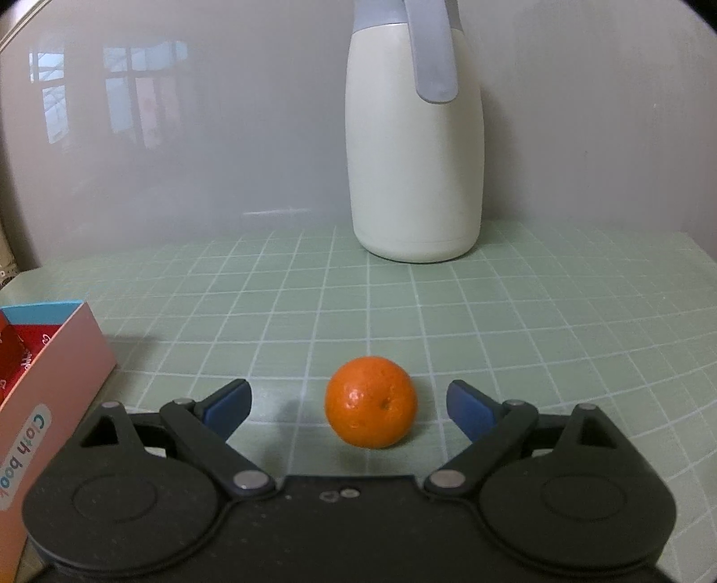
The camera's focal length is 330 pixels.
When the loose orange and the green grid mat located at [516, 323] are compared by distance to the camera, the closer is the loose orange.
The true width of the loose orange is 4.2 centimetres.
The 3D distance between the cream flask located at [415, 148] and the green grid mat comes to 15.2 centimetres.
